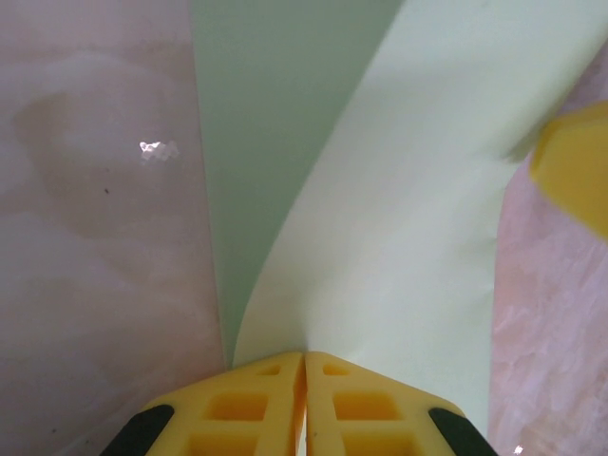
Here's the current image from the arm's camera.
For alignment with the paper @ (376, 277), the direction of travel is right.
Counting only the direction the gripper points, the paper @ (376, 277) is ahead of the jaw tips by 1.3 cm.
